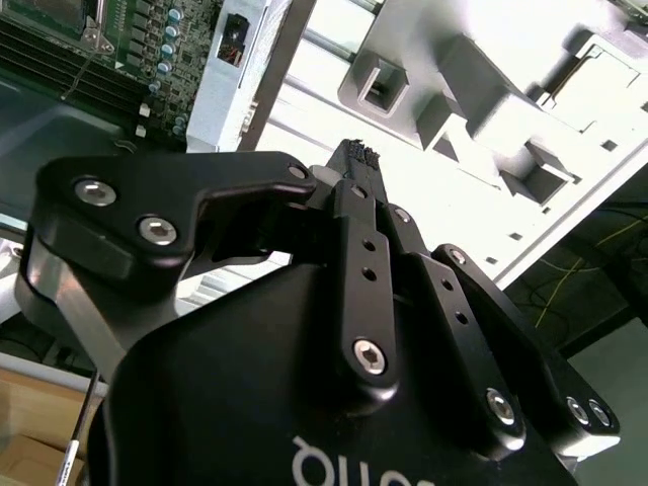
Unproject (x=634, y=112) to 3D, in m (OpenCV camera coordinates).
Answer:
(0.267, -0.110, 0.338)

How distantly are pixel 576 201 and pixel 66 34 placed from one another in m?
0.475

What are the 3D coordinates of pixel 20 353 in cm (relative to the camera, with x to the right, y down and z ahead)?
(-127.6, 47.6, 168.0)

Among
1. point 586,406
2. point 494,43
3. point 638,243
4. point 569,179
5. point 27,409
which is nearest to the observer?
point 586,406

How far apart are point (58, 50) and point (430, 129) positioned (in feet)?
0.987

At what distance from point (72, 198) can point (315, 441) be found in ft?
0.191

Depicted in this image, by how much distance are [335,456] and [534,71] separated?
0.346 m

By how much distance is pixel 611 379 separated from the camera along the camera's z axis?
5.241 feet

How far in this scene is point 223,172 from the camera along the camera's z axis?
3.95 inches

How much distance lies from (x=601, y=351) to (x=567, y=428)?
197.8 centimetres

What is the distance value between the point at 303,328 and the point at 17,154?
29.7cm

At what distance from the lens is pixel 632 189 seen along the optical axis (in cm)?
124.2

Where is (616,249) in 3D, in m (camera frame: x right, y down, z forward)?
(1.047, 0.028, 1.411)

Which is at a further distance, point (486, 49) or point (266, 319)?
point (486, 49)

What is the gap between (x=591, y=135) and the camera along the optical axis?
35.0cm

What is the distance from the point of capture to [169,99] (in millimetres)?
331

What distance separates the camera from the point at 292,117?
356 millimetres

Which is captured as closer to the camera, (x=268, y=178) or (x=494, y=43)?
(x=268, y=178)

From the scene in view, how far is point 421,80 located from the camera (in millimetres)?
326

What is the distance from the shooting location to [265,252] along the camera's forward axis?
0.376ft

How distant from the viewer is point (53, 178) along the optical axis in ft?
0.236

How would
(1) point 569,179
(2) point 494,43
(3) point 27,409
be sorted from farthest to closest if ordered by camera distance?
(3) point 27,409 > (1) point 569,179 > (2) point 494,43

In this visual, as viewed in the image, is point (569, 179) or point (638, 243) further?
point (638, 243)
